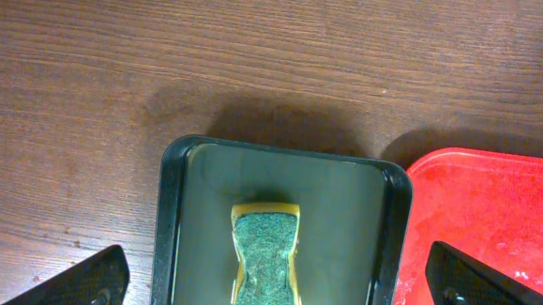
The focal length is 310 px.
does the sponge at [266, 256] sit further than 40 centimeters away from the lens
A: No B: Yes

A: No

does the surface at [204, 105] sit further than 14 centimeters away from the lens
A: Yes B: No

A: Yes

does the surface at [318, 112] sit further than 50 centimeters away from the lens
A: Yes B: No

B: No

does the surface at [421, 241] sit further than 10 centimeters away from the lens
A: Yes B: No

A: Yes

